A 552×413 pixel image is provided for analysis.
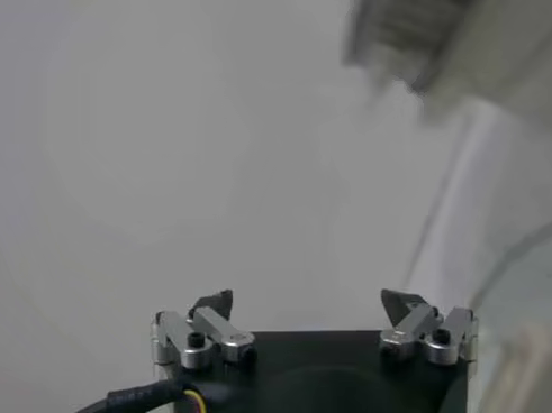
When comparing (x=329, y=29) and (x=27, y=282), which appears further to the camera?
(x=27, y=282)

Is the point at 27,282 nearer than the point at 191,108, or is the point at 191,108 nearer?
the point at 191,108

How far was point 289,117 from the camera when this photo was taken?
648 mm

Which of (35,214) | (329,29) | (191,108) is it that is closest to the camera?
(329,29)

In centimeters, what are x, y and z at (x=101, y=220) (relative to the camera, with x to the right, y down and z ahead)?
(-34.0, 2.8, 73.0)

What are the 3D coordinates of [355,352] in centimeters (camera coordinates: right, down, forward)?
(3.4, 6.2, 15.5)

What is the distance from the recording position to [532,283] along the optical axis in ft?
0.993

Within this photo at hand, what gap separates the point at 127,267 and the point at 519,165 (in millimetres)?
674

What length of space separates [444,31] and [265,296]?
54.6 cm

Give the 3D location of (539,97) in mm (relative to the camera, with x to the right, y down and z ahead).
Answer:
(197, -82, 268)

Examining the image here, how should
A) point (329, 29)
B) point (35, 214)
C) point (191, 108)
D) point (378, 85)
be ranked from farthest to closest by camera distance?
1. point (35, 214)
2. point (191, 108)
3. point (329, 29)
4. point (378, 85)

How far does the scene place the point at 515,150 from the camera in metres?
0.419

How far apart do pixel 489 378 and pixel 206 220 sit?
20.92 inches

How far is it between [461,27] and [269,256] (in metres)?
0.509

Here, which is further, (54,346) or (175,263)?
(54,346)

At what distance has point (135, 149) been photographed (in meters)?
0.701

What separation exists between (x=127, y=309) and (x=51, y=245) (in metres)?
0.203

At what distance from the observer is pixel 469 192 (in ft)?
1.669

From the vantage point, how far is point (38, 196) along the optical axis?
74.5 cm

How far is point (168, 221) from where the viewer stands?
70.6cm

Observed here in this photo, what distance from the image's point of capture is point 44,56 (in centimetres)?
71.1

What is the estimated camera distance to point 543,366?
0.756 ft

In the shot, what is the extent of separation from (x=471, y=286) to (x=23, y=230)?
816 mm
